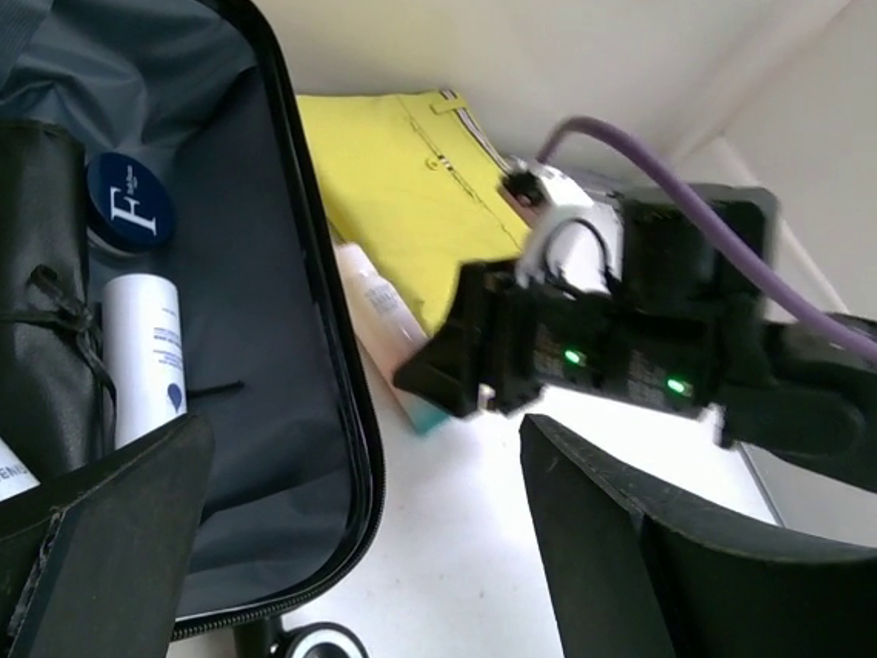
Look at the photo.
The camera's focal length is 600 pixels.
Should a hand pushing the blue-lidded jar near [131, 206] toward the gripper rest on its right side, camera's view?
no
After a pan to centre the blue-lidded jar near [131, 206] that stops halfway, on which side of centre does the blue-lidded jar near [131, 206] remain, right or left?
left
